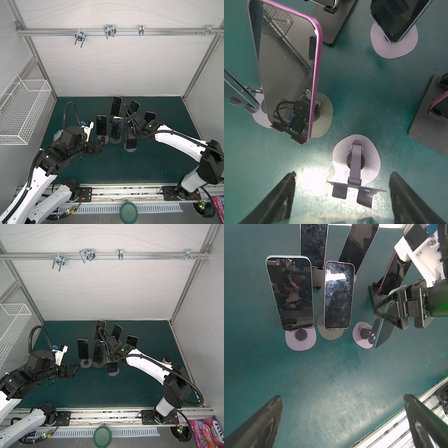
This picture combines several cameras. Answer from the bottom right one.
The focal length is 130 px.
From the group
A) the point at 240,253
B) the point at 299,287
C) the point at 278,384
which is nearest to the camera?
the point at 299,287

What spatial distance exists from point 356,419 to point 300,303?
0.989 ft

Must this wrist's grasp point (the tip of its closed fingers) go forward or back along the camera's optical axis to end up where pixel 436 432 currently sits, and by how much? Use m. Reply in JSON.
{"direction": "back", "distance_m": 0.031}

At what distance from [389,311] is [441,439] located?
0.736 feet

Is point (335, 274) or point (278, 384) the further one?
point (278, 384)

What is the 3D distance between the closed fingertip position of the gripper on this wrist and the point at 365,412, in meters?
0.295

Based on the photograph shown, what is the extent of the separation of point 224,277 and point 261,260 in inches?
4.36

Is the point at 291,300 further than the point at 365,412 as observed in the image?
No

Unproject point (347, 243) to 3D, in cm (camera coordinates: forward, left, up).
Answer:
(36.7, -3.5, 25.9)

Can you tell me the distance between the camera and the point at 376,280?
50.8 centimetres

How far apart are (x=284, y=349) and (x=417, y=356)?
43.8cm

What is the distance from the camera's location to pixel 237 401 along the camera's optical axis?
0.950 ft

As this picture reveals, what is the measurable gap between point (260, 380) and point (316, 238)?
371mm

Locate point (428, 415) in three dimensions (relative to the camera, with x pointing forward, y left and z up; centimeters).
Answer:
(7.1, -5.3, -4.3)

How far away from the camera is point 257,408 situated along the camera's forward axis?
0.294 m

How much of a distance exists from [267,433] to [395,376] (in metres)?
0.392

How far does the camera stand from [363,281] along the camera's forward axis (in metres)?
0.489

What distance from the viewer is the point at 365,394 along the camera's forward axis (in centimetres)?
35.6

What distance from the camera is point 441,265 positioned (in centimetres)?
18.3

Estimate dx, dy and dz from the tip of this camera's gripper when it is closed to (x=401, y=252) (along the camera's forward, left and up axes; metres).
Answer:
(0.106, -0.107, 0.180)

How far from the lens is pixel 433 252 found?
0.180 meters

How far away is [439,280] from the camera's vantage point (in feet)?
0.602

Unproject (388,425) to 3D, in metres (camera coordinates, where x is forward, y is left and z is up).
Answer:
(0.345, -0.144, -0.229)

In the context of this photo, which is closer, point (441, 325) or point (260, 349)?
point (260, 349)

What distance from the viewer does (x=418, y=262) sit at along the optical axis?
0.191 m

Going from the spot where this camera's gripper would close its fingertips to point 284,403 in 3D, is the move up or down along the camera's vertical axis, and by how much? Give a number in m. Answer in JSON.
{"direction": "down", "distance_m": 0.100}

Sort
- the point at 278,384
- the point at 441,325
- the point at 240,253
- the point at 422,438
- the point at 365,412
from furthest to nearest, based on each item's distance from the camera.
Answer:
the point at 441,325
the point at 240,253
the point at 365,412
the point at 278,384
the point at 422,438
